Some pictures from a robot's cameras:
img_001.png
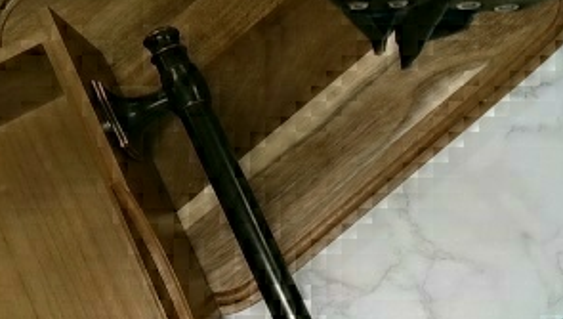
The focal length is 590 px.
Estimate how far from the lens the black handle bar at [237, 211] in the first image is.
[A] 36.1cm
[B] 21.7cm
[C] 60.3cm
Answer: A
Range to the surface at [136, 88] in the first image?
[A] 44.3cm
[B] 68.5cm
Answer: A
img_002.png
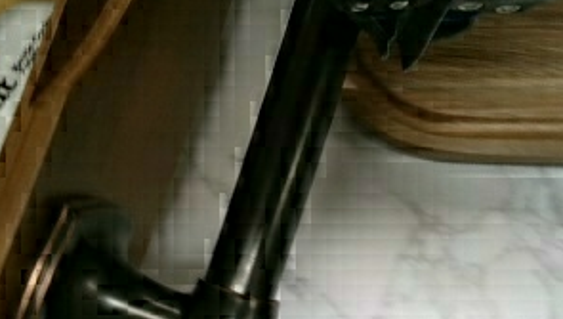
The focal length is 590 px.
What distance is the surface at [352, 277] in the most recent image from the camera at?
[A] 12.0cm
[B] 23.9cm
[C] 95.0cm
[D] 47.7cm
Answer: B
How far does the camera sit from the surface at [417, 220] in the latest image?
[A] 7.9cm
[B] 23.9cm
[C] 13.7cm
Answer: B
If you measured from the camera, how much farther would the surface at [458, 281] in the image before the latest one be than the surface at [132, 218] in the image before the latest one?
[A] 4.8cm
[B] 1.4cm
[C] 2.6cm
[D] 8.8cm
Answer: D
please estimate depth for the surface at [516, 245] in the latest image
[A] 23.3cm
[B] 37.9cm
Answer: A
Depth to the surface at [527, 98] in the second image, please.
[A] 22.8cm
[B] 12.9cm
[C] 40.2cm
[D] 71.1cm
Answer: A
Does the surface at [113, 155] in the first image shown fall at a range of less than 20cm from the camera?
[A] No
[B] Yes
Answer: A
